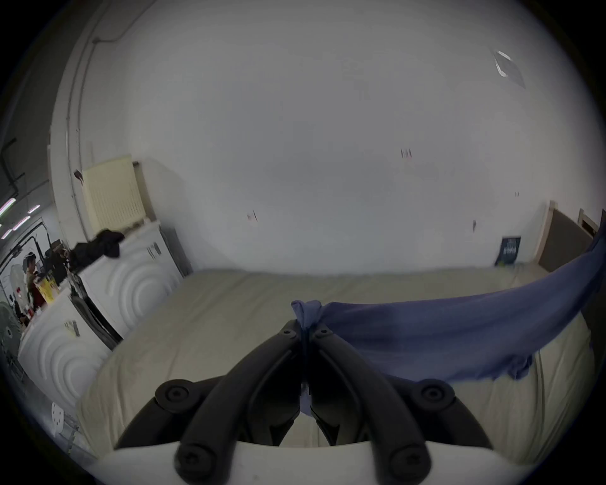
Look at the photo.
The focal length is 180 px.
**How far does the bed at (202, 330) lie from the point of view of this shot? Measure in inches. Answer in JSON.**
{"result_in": 20.8}

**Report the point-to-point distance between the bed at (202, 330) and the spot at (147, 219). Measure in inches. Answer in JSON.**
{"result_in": 35.7}

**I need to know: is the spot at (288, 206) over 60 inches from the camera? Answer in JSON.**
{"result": false}

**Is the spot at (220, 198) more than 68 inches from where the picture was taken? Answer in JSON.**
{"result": false}

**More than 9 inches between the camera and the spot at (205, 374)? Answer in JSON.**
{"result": true}

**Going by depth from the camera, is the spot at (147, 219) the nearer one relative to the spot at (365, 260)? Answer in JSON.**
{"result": false}

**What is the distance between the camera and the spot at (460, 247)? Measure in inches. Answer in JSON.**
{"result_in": 23.6}

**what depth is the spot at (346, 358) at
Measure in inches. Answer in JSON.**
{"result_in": 2.6}

